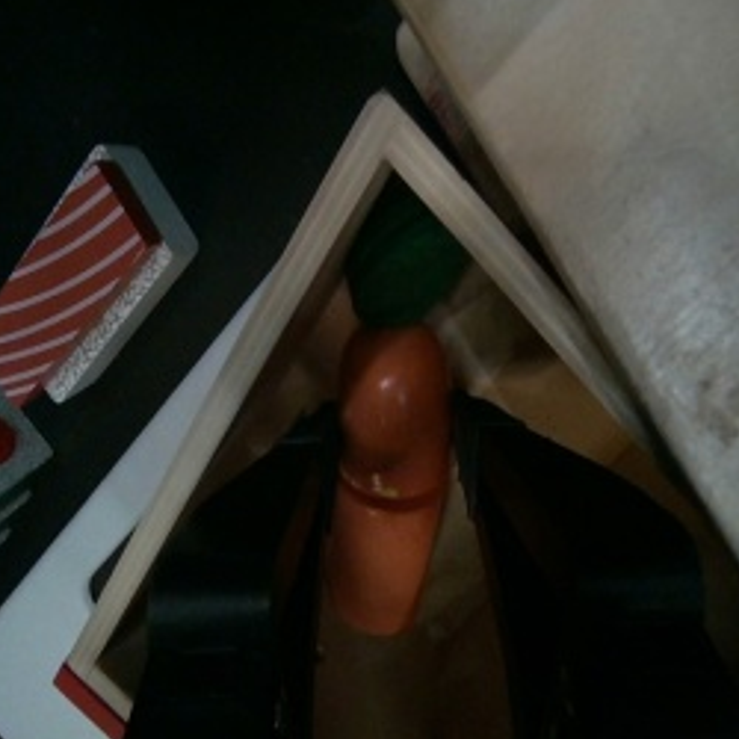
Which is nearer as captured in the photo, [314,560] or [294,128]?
[314,560]

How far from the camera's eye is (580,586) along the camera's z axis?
0.07m

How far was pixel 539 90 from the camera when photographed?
0.05 metres

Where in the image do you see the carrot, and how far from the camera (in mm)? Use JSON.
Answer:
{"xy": [400, 462], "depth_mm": 133}

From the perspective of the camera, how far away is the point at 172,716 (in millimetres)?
65

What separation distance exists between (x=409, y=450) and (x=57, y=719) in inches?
9.65

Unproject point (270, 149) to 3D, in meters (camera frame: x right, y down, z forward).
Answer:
(-0.035, -0.059, 0.165)

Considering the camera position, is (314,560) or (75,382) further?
(75,382)

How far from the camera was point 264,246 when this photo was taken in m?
0.17

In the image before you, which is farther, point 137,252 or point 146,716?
point 137,252

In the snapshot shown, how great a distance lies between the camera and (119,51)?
0.550 feet

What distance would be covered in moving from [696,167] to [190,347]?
0.17 meters

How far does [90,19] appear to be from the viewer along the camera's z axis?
0.549 feet

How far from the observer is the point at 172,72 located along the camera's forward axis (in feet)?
0.54

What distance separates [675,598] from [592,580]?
13 millimetres

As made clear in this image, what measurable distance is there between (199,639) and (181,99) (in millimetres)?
149

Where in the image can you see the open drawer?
[300,270]

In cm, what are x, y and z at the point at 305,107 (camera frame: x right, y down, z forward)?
(-2.2, -6.8, 16.0)

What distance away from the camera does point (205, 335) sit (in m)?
0.18
